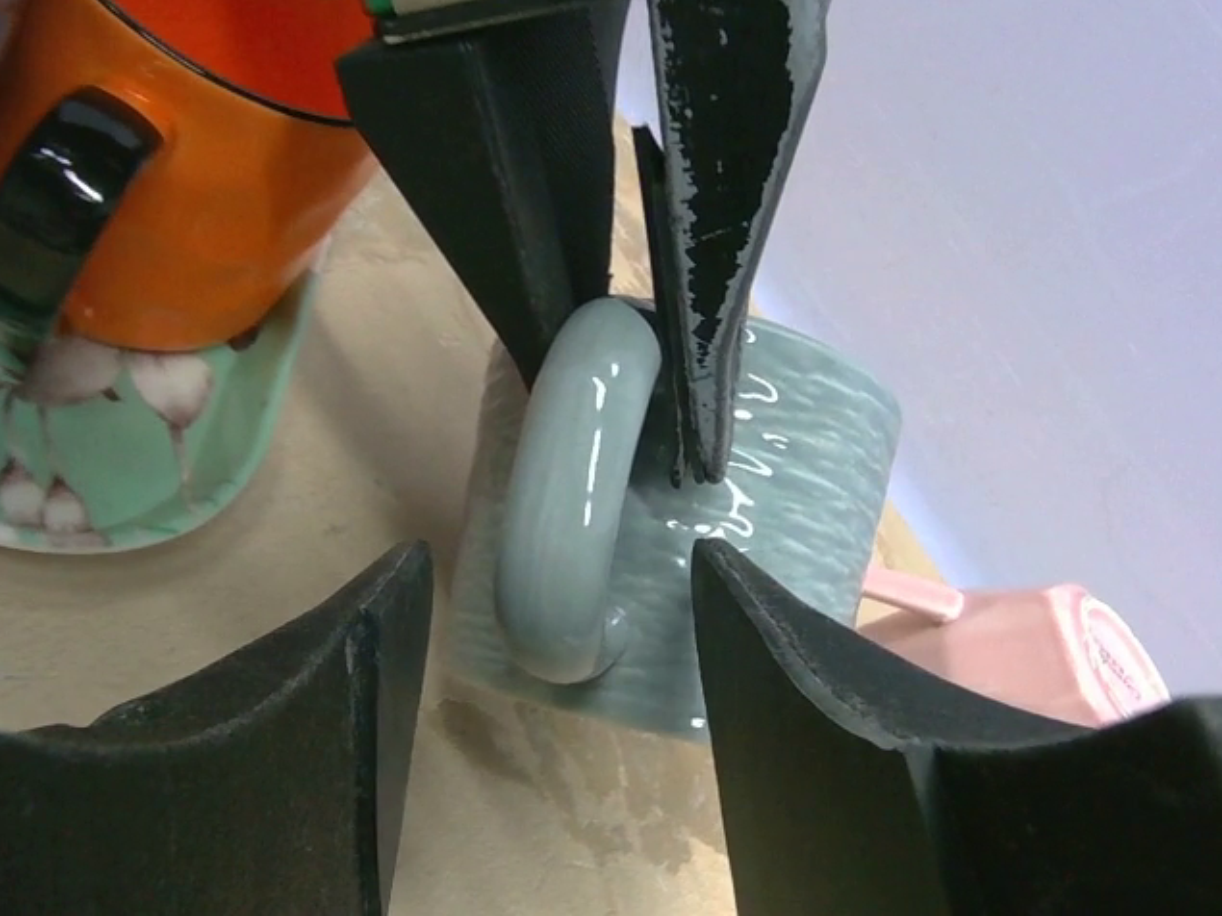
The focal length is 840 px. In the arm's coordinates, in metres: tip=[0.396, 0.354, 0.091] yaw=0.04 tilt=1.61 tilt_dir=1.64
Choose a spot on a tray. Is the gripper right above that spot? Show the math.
Tray: pixel (76, 445)
Spot straight below the gripper: (492, 602)
Offset right in the picture ≈ -0.076 m
Offset up in the picture ≈ 0.036 m
Picture right, in the arm's axes = (cos(yaw), sin(yaw)) = (cos(0.04), sin(0.04)) = (0.999, 0.040)
Picture up, in the arm's axes = (-sin(yaw), cos(yaw)) = (-0.040, 0.999)
Move = offset right × picture right + offset up × picture up = -0.076 × (0.999, 0.040) + 0.036 × (-0.040, 0.999) = (-0.077, 0.033) m
Goal = tip + move = (0.396, 0.354) + (-0.077, 0.033) = (0.319, 0.387) m
Distance to move = √((-0.077)² + 0.033²) = 0.084 m
Lined up (within 0.02 m)? 0.084 ≥ 0.02, so no
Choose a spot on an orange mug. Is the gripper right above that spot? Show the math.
Orange mug: pixel (160, 170)
Spot straight below the gripper: (492, 602)
Offset right in the picture ≈ -0.085 m
Offset up in the picture ≈ 0.051 m
Picture right, in the arm's axes = (cos(yaw), sin(yaw)) = (cos(0.04), sin(0.04)) = (0.999, 0.040)
Picture up, in the arm's axes = (-sin(yaw), cos(yaw)) = (-0.040, 0.999)
Move = offset right × picture right + offset up × picture up = -0.085 × (0.999, 0.040) + 0.051 × (-0.040, 0.999) = (-0.087, 0.048) m
Goal = tip + move = (0.396, 0.354) + (-0.087, 0.048) = (0.309, 0.402) m
Distance to move = √((-0.087)² + 0.048²) = 0.099 m
Lined up (within 0.02 m)? 0.099 ≥ 0.02, so no
